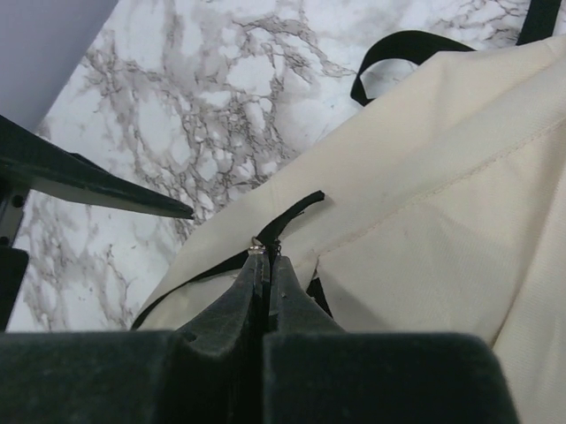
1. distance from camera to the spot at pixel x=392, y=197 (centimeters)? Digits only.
18.7
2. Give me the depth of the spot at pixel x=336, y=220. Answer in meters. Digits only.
0.203
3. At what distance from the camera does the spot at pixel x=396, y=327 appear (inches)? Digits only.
7.0
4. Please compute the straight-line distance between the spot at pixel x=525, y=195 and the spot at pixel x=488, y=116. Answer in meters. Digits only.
0.040
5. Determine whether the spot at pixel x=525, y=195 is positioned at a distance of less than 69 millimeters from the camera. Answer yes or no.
No.
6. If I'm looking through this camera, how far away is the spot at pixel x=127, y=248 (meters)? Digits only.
0.402
